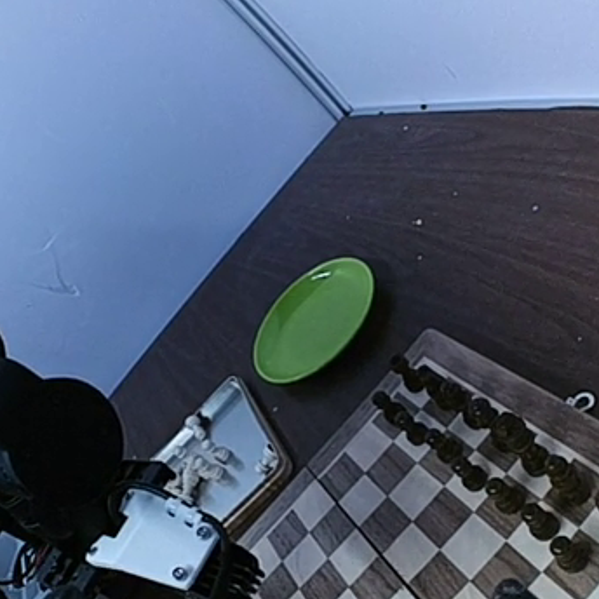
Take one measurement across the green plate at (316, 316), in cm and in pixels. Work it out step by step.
Physical size ≈ 15.1 cm
Opposite edges: (263, 378), (364, 263)
Size in pixels = √((364 - 263)² + (378 - 263)²) = 153 px
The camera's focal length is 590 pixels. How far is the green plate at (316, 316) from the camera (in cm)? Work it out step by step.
Distance from the camera = focal length × physical size / size in pixels = 590 × 15.1 / 153 = 58.2 cm
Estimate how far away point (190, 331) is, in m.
0.81
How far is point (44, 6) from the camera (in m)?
0.75
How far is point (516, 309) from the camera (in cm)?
42.7
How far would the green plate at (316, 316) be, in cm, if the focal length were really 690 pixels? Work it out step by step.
Distance from the camera = focal length × physical size / size in pixels = 690 × 15.1 / 153 = 68.1 cm
